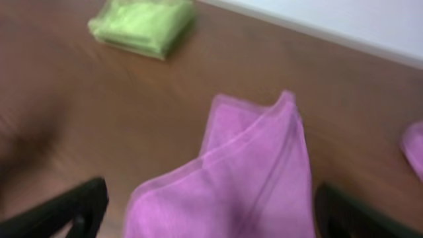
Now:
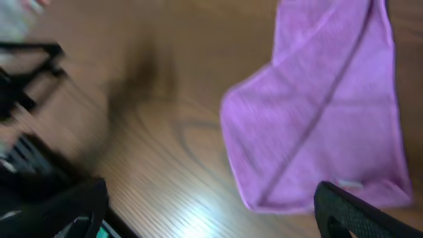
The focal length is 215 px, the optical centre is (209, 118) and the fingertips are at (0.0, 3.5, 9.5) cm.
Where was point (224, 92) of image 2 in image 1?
[138, 186]
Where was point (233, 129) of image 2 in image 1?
[138, 234]
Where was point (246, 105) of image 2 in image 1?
[161, 207]
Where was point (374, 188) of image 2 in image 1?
out of view
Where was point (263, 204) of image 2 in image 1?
out of view
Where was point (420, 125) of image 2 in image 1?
out of view
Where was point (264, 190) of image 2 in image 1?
out of view
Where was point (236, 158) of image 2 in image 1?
out of view
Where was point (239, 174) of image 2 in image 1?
out of view
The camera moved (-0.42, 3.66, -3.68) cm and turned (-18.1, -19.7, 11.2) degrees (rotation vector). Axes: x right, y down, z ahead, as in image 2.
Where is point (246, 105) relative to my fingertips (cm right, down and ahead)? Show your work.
Same point in image 1: (161, 207)
Lens distortion: small
Corrected for the turn = (161, 207) rotated by (18.1, 19.7, -11.2) degrees = (247, 134)
Shift in y = 134 - 105 = 29 px
Pixels from centre = 134 - 118 = 16 px
Depth = (focal length × move down - pixels from centre × move ahead) / shift = (215 × 3.66 - 16 × (-3.68)) / 29 = (786.9 - (-58.88)) / 29 = 845.78 / 29 = 29.2 cm
Right of the camera = (x - centre x) × depth / focal length = (246 - 209) × 29.2 / 215 = 5.0 cm
Down from the camera = (y - centre y) × depth / focal length = (105 - 118) × 29.2 / 215 = -1.8 cm
Offset = (right, down, depth) - fingertips = (5.0, -1.8, 29.2) - (0.0, 3.5, 9.5) = (5.0, -5.3, 19.7) cm
Between the fingers? no
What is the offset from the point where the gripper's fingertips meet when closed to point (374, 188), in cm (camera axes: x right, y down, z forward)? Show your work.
Same point in image 1: out of view, so can't triangulate
Estimated depth ≈ 19.5 cm
Right of the camera ≈ 15.1 cm
Down from the camera ≈ 6.5 cm
Offset = (right, down, depth) - fingertips = (15.1, 6.5, 19.5) - (0.0, 3.5, 9.5) = (15.1, 3.0, 10.0) cm
Between the fingers? no
